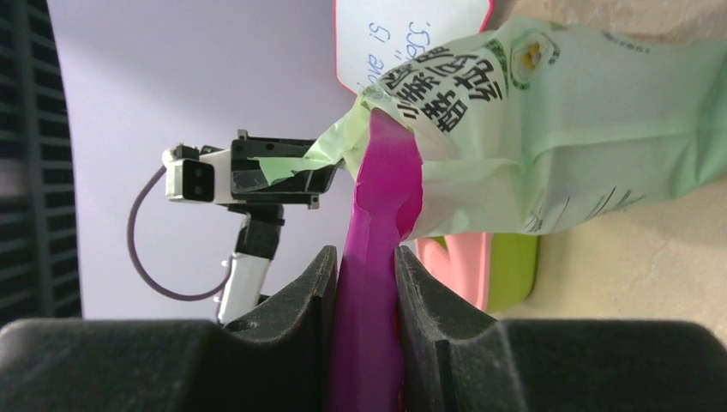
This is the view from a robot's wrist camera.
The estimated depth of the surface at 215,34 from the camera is 90.5 cm.
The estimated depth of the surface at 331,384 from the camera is 9.3 cm.
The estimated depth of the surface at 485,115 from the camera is 20.6 cm.
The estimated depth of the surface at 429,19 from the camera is 60.9 cm.
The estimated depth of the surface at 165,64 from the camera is 90.4 cm.
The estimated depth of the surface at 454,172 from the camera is 19.8 cm.
